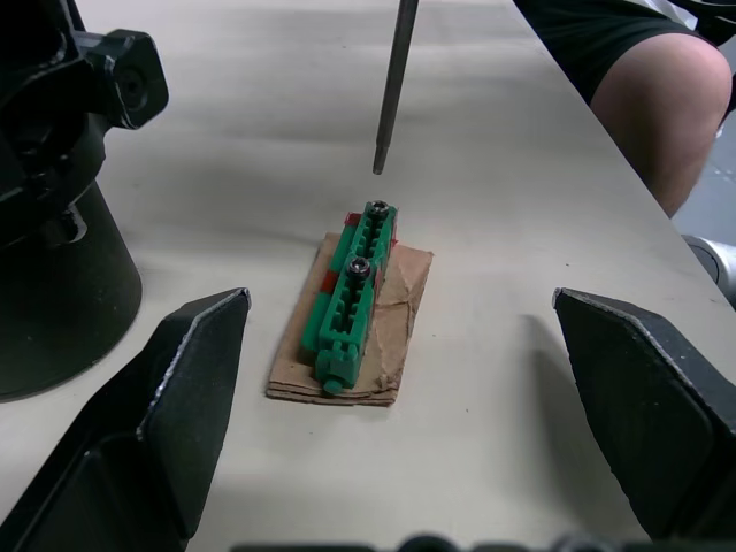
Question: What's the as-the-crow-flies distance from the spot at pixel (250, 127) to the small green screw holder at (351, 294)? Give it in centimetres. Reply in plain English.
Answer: Roughly 11.1 centimeters in a straight line.

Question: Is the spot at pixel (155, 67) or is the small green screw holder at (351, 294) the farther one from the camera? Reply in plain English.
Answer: Farther: the small green screw holder at (351, 294)

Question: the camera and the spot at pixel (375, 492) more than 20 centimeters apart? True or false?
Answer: False

